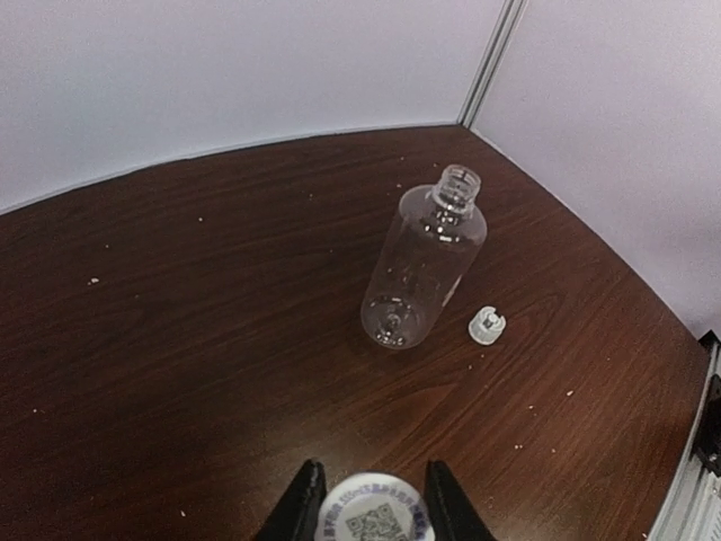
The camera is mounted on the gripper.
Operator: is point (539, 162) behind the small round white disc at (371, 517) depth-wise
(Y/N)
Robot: Y
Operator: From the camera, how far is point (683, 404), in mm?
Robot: 389 mm
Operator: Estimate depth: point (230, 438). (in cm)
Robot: 25.6 cm
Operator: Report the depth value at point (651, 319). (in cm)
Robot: 49.4 cm
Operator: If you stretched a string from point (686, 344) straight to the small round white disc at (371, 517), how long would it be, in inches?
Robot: 26.3 in
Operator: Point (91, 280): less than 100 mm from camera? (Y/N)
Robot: N
